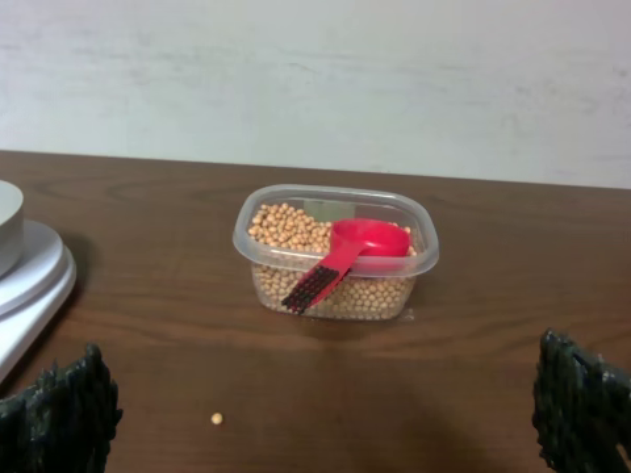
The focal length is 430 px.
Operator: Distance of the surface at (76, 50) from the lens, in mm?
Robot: The depth is 531 mm.
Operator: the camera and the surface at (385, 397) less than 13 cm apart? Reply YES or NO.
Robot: NO
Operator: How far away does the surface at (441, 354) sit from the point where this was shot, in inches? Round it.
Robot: Somewhere near 13 in.
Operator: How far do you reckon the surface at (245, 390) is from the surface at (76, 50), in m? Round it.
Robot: About 0.49 m apart.
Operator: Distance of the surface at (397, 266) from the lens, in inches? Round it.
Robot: Estimated at 12 in.
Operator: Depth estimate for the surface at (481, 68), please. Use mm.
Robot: Around 547 mm.
